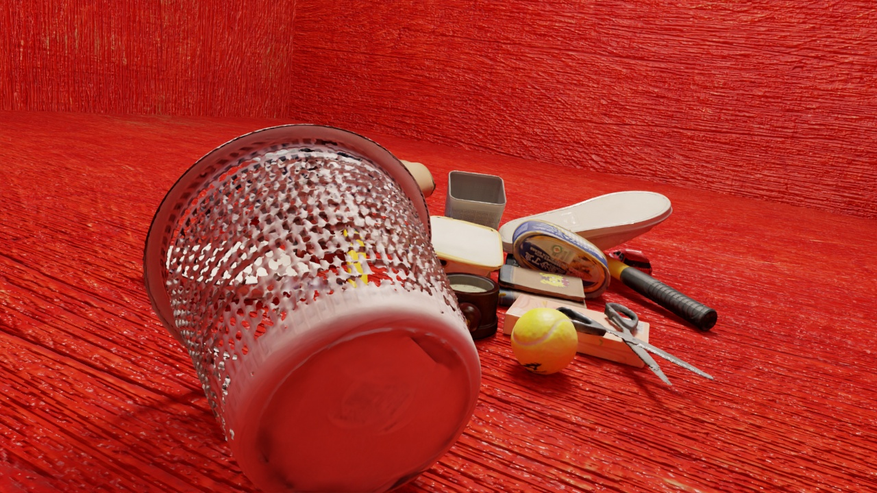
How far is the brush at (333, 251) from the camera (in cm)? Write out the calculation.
Opposite edges: (277, 247), (388, 247)
Real size across the line of sight ≈ 15.4 cm
Size in the image = 388 - 277 = 111 px
Focal length ≈ 630 px
Distance = focal length × real size / size in the image = 630 × 15.4 / 111 = 87.4 cm
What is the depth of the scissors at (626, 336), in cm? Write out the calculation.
Opposite edges: (556, 309), (712, 379)
Real size across the line of sight ≈ 17.9 cm
Size in the image = √((712 - 556)² + (379 - 309)²) = 171 px
Distance = focal length × real size / size in the image = 630 × 17.9 / 171 = 65.9 cm
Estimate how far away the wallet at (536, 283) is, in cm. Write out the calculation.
Opposite edges: (498, 274), (584, 294)
Real size across the line of sight ≈ 11.6 cm
Size in the image = √((584 - 498)² + (294 - 274)²) = 88 px
Distance = focal length × real size / size in the image = 630 × 11.6 / 88 = 83.0 cm
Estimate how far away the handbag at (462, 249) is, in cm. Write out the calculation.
Opposite edges: (431, 244), (501, 244)
Real size across the line of sight ≈ 9.7 cm
Size in the image = 501 - 431 = 70 px
Distance = focal length × real size / size in the image = 630 × 9.7 / 70 = 87.3 cm
